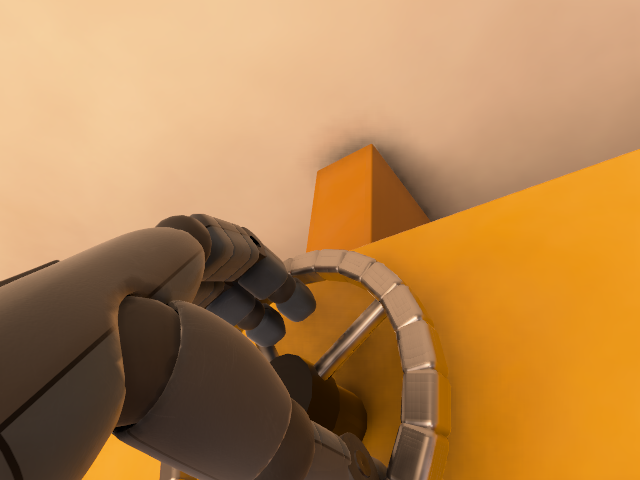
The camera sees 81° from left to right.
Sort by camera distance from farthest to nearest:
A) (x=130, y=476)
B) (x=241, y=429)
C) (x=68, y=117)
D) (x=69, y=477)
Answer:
(x=68, y=117) → (x=130, y=476) → (x=241, y=429) → (x=69, y=477)

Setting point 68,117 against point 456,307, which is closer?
point 456,307

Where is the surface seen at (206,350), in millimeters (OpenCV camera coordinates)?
(-21, 20, 70)

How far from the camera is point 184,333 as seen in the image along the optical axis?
0.069 metres

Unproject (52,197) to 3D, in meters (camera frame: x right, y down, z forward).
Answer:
(-0.369, -0.059, 0.521)

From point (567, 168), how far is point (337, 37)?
28.1cm

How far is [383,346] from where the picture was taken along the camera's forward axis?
18.3 cm

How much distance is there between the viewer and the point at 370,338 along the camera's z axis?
0.190 meters

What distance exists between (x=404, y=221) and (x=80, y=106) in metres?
0.359

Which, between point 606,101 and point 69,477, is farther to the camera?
point 606,101

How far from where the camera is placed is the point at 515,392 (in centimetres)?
13.8

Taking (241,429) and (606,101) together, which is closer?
(241,429)

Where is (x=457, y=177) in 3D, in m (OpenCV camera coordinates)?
(0.156, -0.071, 0.428)

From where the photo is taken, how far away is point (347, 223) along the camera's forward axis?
1.085ft

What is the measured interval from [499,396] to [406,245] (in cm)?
9.0

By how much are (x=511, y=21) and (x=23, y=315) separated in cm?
36.1

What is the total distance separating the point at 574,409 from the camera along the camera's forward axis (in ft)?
0.411

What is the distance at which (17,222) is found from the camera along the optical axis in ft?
1.890

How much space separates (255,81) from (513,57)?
8.97 inches

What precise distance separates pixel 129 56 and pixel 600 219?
38.5 centimetres

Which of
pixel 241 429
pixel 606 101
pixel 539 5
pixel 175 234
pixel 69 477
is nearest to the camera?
pixel 69 477

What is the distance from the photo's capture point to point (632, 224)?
0.145 metres

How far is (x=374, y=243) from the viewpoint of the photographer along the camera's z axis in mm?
225
